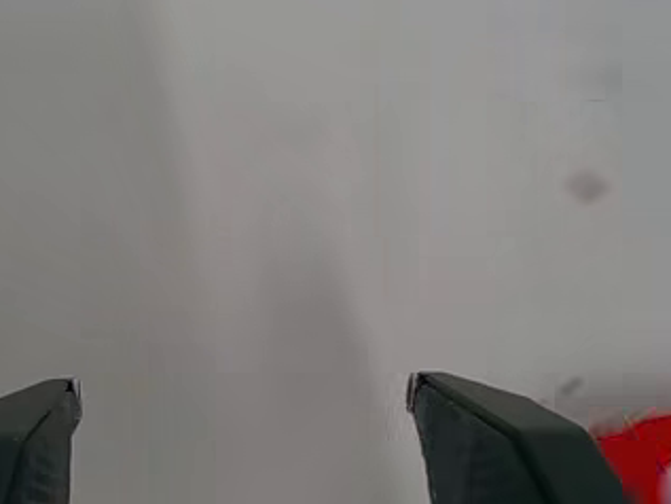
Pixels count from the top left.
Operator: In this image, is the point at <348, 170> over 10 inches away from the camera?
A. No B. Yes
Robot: A.
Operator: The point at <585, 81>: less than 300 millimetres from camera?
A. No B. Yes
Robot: B.
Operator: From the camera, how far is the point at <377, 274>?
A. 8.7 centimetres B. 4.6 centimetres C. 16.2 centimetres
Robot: C.
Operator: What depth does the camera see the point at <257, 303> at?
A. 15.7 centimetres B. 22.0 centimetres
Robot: A.
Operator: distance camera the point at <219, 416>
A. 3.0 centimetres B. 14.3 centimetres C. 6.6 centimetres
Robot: B.
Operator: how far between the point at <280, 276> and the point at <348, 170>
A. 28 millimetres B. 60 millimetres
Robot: A.
